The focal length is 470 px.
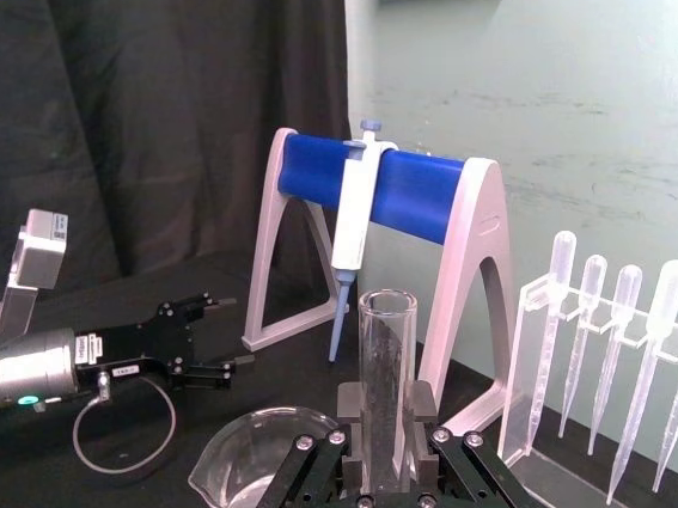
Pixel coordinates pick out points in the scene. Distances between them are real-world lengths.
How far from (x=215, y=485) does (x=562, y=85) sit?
0.671m

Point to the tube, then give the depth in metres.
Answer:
[384, 357], 0.139 metres

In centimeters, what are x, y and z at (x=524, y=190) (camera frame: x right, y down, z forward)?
(30.3, -10.4, 76.2)

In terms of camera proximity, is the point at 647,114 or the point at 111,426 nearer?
the point at 111,426

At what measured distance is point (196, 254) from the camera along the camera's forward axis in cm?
92.5

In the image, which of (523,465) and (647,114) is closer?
(523,465)

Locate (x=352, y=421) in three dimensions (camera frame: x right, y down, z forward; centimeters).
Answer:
(0.4, 5.1, 14.3)

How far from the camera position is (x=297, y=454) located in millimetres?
131

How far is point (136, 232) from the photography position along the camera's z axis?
0.834 meters

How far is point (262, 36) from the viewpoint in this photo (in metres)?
0.851

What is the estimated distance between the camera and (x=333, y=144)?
19.68 inches

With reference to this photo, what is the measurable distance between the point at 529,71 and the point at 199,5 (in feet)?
1.788

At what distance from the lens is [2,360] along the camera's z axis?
0.372 m

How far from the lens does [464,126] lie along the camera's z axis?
0.813 m

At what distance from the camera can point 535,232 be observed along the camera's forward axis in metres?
0.772

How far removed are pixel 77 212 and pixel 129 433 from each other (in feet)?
1.368

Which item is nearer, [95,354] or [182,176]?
[95,354]

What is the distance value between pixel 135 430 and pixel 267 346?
0.195m
